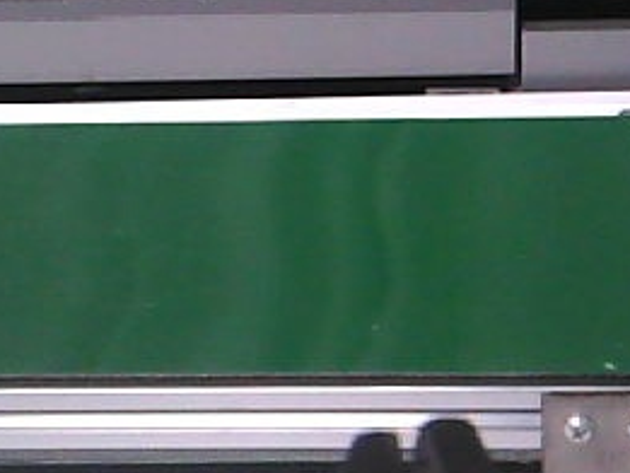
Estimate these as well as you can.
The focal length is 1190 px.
how far away is the surface at (252, 177) from the camera in this shot
Use meters. No need to be exact. Format: JSON
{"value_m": 0.40}
What's the front-to-back distance from the surface at (112, 285) to the surface at (343, 71), relative to the camera? Use meters. No need to be exact. Format: JSON
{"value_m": 0.27}
Which has more distance from the camera: the surface at (114, 153) or the surface at (411, 6)? Format: JSON
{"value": "surface at (411, 6)"}
